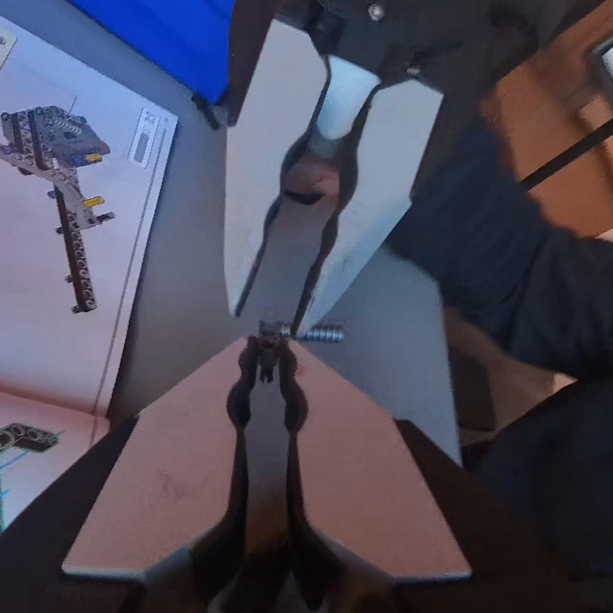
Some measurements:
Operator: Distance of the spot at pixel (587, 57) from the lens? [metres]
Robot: 0.836 m
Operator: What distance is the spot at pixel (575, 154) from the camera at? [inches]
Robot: 35.8 in
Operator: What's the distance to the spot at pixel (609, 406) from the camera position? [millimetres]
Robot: 326 mm
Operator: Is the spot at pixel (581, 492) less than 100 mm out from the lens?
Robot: nope
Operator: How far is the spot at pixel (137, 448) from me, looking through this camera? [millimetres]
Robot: 80 mm
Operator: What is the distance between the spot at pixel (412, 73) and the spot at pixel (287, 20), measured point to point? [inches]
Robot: 1.9 in
